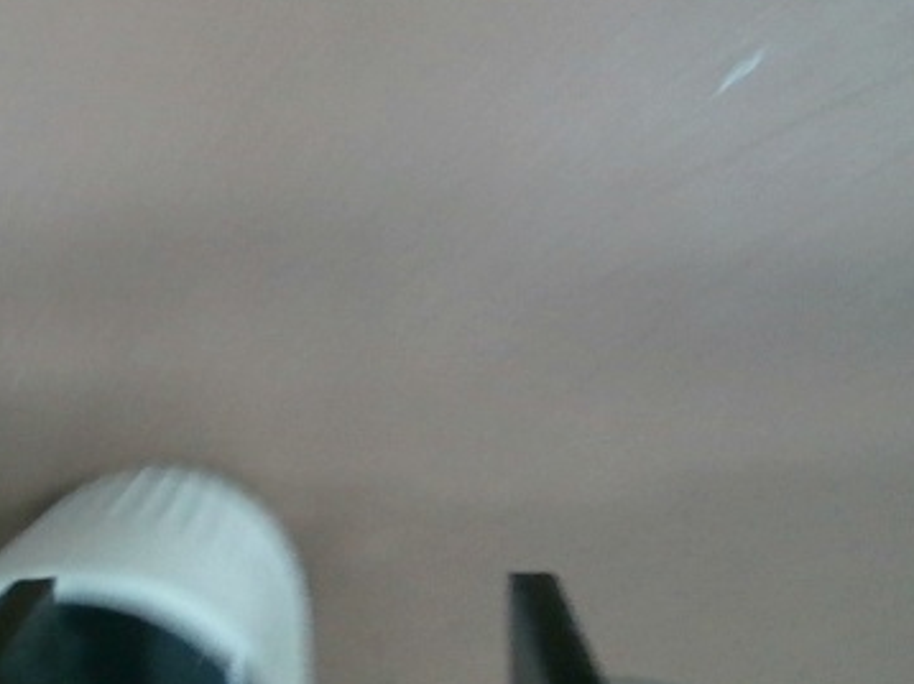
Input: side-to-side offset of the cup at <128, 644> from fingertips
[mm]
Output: Left: 42 millimetres
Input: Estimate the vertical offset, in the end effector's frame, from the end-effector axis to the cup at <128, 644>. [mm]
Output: Down: 42 millimetres
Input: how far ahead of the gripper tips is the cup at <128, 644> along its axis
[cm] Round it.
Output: 7 centimetres
